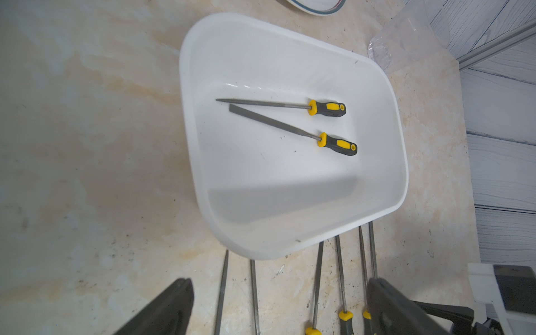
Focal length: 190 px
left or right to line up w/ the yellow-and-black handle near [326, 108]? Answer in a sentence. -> Compared with the jaws, the yellow-and-black handle near [326, 108] is off to the right.
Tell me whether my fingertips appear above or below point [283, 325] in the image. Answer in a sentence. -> The fingertips appear above point [283, 325] in the image.
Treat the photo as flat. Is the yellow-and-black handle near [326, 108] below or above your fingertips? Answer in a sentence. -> In the photo, the yellow-and-black handle near [326, 108] is above the fingertips.
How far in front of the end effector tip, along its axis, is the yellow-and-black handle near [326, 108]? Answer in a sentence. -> Depth-wise, along the approach, the yellow-and-black handle near [326, 108] lies in front of the fingers by 18.2 cm.
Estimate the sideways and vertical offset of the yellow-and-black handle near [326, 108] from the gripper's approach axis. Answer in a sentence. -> In the gripper frame, pointing the fingers straight at the yellow-and-black handle near [326, 108] calls for a shift of 7.0 cm to the right and 4.9 cm up.
